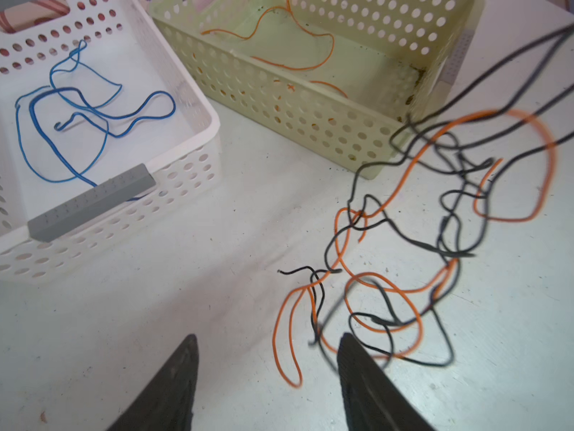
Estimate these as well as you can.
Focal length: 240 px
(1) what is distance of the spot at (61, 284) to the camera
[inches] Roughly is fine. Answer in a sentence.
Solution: The spot at (61, 284) lies at roughly 8 in from the camera.
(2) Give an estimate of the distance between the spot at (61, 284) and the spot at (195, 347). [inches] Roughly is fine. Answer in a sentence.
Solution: A straight line from the spot at (61, 284) to the spot at (195, 347) would be 8 in long.
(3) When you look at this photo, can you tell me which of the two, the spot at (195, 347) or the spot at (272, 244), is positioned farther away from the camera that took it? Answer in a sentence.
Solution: Comparing how far the spot at (195, 347) and the spot at (272, 244) are from the camera, the farther is the spot at (272, 244).
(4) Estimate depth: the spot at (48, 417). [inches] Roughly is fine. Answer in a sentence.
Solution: Looking through the camera, the spot at (48, 417) is about 7 in away.
